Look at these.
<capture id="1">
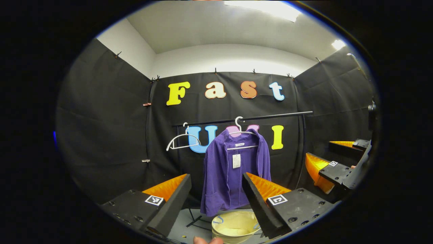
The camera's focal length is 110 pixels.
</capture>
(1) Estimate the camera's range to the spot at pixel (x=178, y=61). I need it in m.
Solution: approx. 1.67 m
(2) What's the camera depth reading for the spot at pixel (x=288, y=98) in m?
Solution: approx. 1.14 m
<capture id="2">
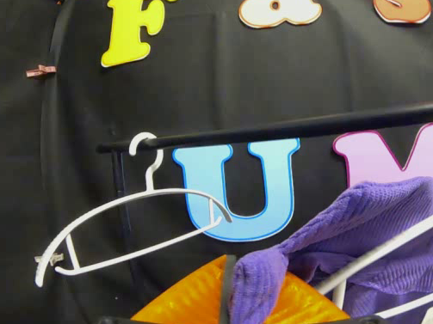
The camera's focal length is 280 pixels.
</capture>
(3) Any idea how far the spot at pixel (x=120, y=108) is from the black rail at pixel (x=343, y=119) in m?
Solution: approx. 0.73 m
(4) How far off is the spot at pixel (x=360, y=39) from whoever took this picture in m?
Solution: approx. 0.61 m
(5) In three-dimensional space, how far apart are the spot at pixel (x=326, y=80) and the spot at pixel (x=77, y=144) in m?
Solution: approx. 0.81 m
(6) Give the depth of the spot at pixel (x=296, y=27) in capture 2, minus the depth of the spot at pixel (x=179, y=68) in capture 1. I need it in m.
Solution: -0.97 m
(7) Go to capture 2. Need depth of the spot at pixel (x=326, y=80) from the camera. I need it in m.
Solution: approx. 0.65 m
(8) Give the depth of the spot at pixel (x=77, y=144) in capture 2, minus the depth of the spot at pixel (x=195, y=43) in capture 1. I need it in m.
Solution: -0.84 m
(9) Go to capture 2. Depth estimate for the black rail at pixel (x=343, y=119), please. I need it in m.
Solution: approx. 0.21 m
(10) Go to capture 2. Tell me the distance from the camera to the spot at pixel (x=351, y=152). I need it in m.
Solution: approx. 0.63 m
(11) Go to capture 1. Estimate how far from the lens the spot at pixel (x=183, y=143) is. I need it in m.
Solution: approx. 1.13 m
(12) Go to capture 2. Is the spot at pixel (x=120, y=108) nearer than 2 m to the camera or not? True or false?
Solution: true
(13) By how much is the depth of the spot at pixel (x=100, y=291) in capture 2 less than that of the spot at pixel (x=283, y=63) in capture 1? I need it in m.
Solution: 0.56 m
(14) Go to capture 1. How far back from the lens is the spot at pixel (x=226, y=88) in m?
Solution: approx. 1.22 m
